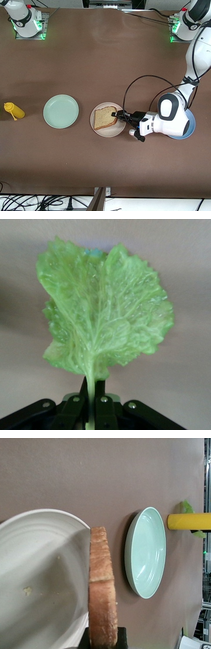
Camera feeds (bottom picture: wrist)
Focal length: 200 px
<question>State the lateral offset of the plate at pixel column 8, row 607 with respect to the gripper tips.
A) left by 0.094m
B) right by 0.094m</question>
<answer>A</answer>
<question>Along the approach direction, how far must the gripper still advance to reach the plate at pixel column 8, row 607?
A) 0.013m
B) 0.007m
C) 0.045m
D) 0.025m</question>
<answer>D</answer>
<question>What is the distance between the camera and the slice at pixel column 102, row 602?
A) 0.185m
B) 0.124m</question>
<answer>B</answer>
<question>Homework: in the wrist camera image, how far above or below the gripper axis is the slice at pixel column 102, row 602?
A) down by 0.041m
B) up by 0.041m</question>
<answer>B</answer>
